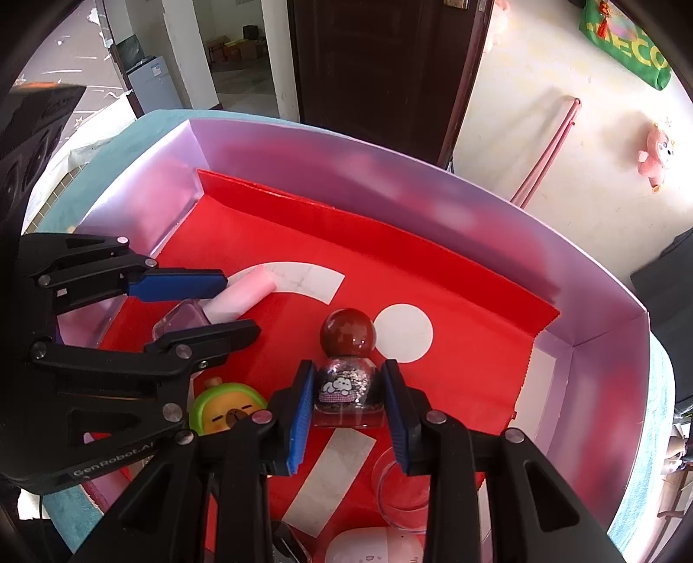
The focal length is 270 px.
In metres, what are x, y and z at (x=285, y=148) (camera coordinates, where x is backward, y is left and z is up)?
(-0.125, 0.034, 0.083)

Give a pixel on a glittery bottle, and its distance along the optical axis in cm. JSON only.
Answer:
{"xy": [348, 387], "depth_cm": 10.4}

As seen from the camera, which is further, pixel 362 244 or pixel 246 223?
pixel 246 223

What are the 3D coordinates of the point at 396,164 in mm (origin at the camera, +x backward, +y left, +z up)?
(-105, -22, 60)

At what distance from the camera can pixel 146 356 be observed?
7.3cm

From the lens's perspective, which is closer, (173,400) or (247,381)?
(173,400)

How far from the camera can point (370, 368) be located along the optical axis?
112 mm

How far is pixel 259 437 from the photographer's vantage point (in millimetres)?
69

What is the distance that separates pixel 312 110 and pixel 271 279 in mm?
1244

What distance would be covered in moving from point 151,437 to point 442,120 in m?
0.861

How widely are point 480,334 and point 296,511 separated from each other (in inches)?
5.39

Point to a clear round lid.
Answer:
(399, 489)

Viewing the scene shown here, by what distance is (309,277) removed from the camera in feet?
0.500

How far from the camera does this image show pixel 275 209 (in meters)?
0.155

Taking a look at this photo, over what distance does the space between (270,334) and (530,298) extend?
0.141 metres

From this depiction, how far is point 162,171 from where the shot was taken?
0.454 feet

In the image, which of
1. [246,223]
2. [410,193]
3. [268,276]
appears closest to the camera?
[410,193]

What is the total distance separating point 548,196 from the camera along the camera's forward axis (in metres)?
0.817

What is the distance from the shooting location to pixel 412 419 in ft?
0.257
